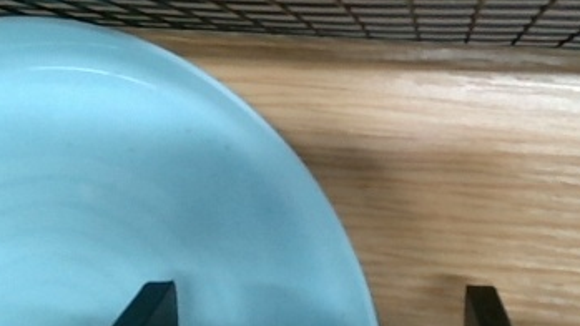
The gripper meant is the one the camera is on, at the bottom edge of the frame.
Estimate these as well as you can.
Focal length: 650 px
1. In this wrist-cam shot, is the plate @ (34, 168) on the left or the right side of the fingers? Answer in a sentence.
Measured against the claw, the plate @ (34, 168) lies left.
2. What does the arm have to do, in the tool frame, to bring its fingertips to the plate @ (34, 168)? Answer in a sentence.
In the end effector's own frame, reaching the plate @ (34, 168) takes a move of 3.1 inches left, 1.3 inches up and 0.6 inches forward.
